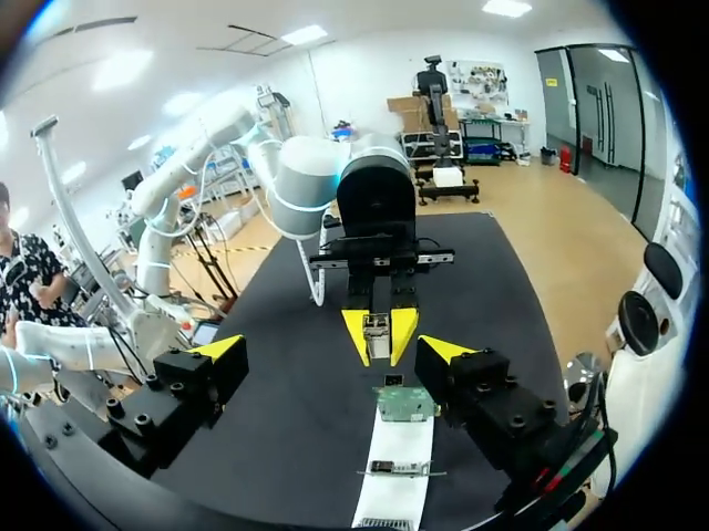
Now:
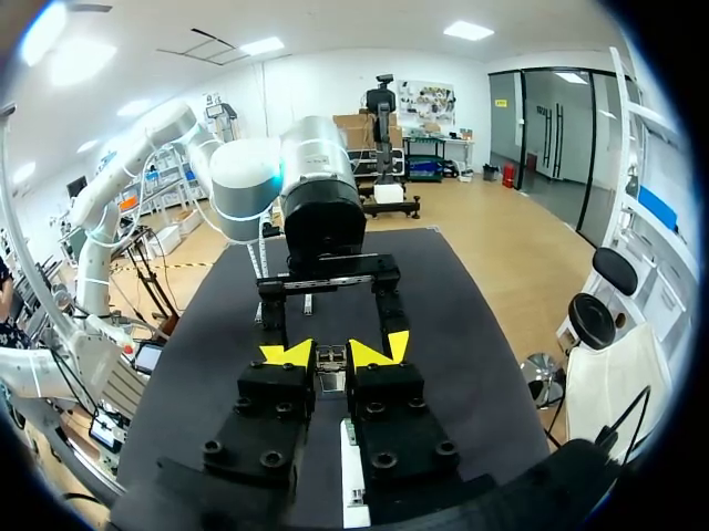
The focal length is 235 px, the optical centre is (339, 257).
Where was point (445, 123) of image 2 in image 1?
[499, 104]
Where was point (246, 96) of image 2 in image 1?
[296, 84]
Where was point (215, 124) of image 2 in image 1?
[268, 113]
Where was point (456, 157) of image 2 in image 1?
[514, 140]
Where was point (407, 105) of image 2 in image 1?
[459, 86]
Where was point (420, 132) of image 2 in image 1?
[475, 113]
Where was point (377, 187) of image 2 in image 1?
[436, 170]
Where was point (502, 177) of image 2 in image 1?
[559, 161]
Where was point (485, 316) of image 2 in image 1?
[533, 308]
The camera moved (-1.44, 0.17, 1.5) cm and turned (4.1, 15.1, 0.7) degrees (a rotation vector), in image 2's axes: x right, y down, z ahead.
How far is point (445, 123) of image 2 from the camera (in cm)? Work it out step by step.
In image 1: (499, 104)
Lens distortion: too large to triangulate
Estimated depth ≈ 326.6 cm
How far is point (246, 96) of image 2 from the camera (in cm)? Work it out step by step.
In image 1: (296, 84)
Lens distortion: too large to triangulate
Estimated depth ≈ 281.4 cm
